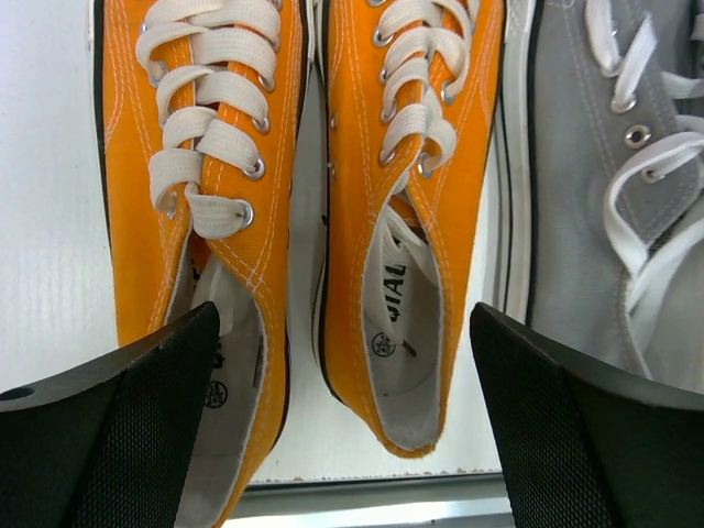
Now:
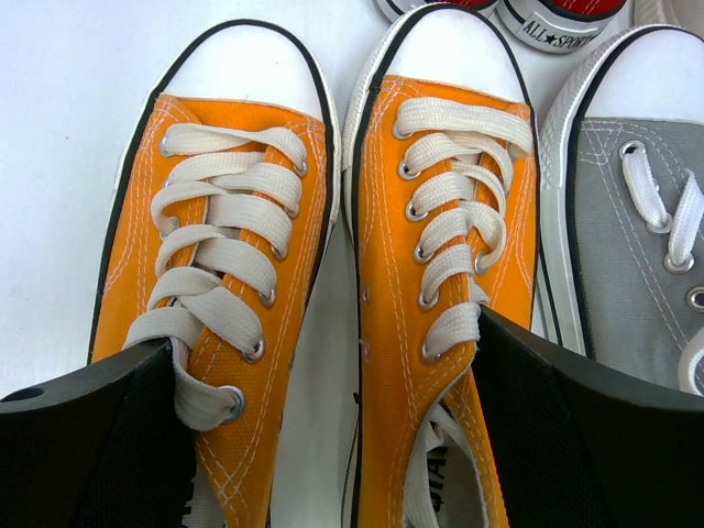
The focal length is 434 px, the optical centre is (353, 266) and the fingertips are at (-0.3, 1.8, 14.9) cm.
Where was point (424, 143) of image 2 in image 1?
out of view
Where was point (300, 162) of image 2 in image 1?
out of view
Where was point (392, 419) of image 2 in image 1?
[354, 222]
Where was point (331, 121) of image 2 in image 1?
out of view
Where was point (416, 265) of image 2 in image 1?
[379, 87]
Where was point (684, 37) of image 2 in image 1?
out of view
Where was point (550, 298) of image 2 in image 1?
[505, 145]
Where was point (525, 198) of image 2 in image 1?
[490, 38]
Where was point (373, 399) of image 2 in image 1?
[339, 211]
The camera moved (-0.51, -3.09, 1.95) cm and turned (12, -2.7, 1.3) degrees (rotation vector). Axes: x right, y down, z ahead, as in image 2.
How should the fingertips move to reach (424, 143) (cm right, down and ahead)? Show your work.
Match in image 1: out of view, so can't triangulate
Depth by eye ≈ 15.2 cm
Right of the camera = (x − centre x) × depth ÷ focal length = (424 − 353) × 15.2 ÷ 434 = 2.5 cm
Down from the camera = (y − centre y) × depth ÷ focal length = (143 − 266) × 15.2 ÷ 434 = -4.3 cm
From the fingertips = (right, down, depth) − fingertips = (2.5, -4.3, 15.2) − (-0.3, 1.8, 14.9) = (2.8, -6.1, 0.3) cm
Would the fingertips close on that exact spot? no
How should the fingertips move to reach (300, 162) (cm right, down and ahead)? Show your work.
Match in image 1: out of view, so can't triangulate
Depth by eye ≈ 15.2 cm
Right of the camera = (x − centre x) × depth ÷ focal length = (300 − 353) × 15.2 ÷ 434 = -1.9 cm
Down from the camera = (y − centre y) × depth ÷ focal length = (162 − 266) × 15.2 ÷ 434 = -3.6 cm
From the fingertips = (right, down, depth) − fingertips = (-1.9, -3.6, 15.2) − (-0.3, 1.8, 14.9) = (-1.6, -5.4, 0.3) cm
Would the fingertips close on that exact spot? no
